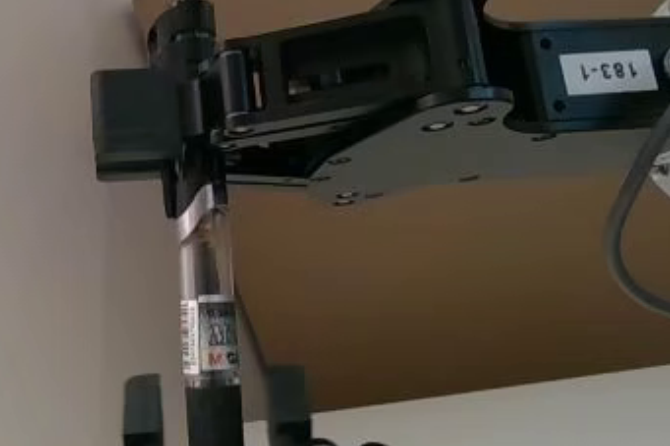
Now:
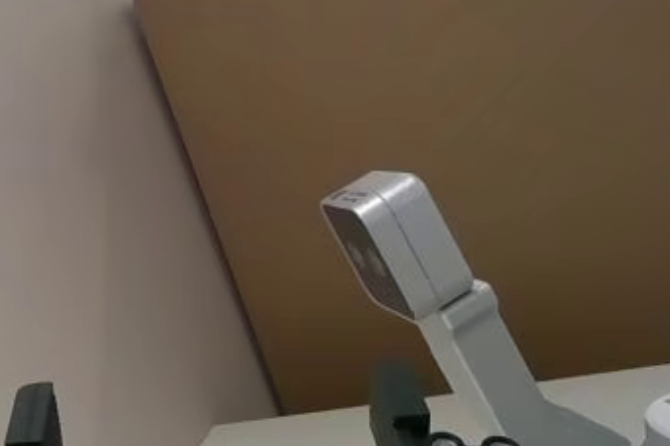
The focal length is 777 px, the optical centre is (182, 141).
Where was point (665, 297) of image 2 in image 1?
[665, 297]
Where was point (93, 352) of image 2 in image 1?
[93, 354]
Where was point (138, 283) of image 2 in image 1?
[138, 285]
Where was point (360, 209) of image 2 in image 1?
moved
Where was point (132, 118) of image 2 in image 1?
hidden
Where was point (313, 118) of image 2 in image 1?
hidden
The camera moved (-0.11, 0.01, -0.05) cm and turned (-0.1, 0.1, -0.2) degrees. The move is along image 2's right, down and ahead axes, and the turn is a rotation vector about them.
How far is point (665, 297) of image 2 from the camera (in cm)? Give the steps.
Match in image 1: (665, 297)
Lens distortion: too large to triangulate
Depth ~ 73.1 cm
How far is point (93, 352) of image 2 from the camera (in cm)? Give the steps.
Match in image 1: (93, 354)
Lens distortion: small
Corrected for the turn = (93, 354) rotated by (0.1, -0.1, 0.2) degrees = (91, 352)
Shift in x = 91 - 93 = -2 px, too small to triangulate
Depth ~ 74.4 cm
